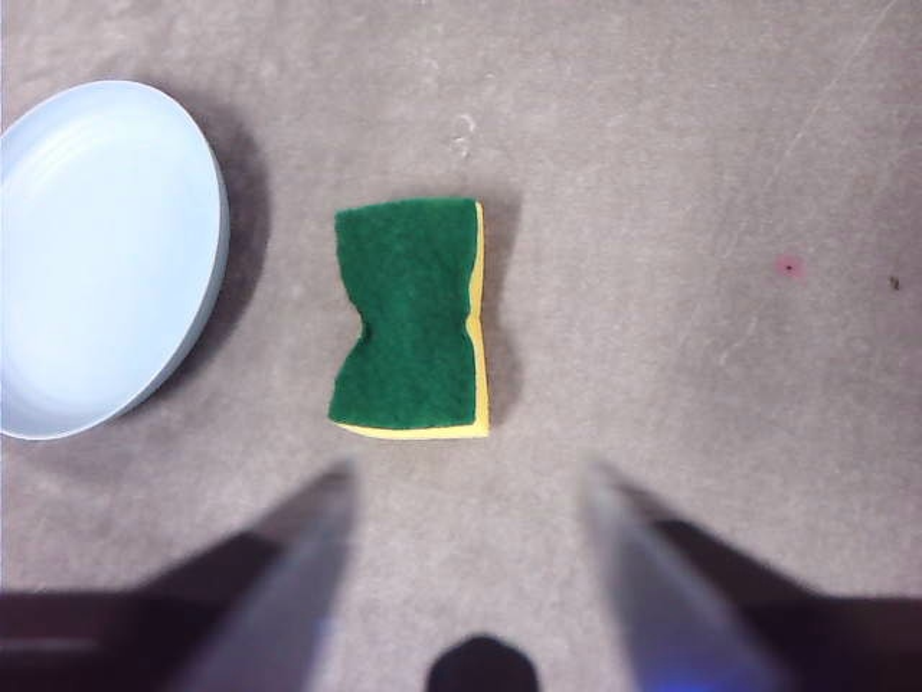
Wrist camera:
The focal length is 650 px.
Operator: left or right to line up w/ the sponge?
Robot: Left
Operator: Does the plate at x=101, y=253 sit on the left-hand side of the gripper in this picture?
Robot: Yes
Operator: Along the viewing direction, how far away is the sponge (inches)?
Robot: 10.7 inches
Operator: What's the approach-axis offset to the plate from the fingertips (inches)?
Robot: 9.9 inches
